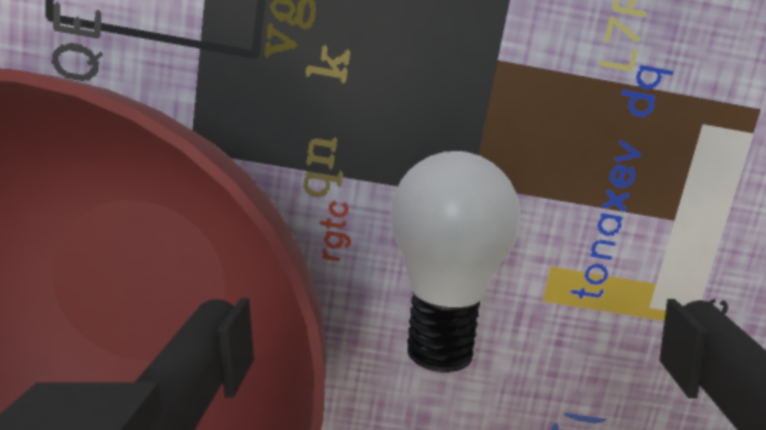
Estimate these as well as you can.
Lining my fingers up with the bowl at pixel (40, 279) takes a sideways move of 0.161 m left.
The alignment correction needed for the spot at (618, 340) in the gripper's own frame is 0.076 m right and 0.052 m down.
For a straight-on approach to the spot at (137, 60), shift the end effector 0.116 m left and 0.066 m up.
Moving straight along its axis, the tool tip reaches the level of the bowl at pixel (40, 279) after 0.070 m.
